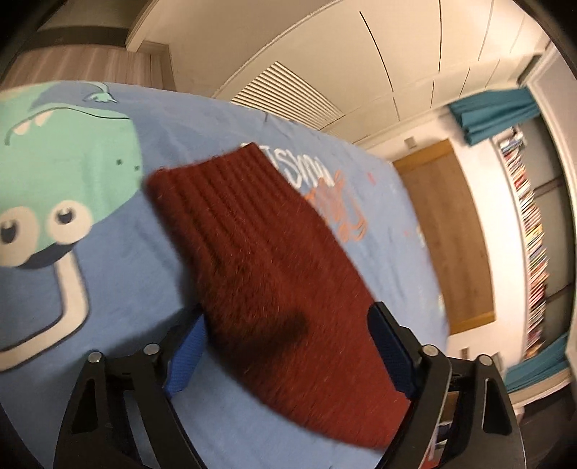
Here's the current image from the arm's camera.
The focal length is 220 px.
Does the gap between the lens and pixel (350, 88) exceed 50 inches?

Nope

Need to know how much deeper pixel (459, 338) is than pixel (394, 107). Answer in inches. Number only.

14.2

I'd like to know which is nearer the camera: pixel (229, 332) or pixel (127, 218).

pixel (127, 218)

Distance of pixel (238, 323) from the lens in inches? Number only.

4.9

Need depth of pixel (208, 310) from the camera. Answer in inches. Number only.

4.6

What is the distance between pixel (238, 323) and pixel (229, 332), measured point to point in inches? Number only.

0.3

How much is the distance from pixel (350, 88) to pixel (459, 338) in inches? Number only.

84.3

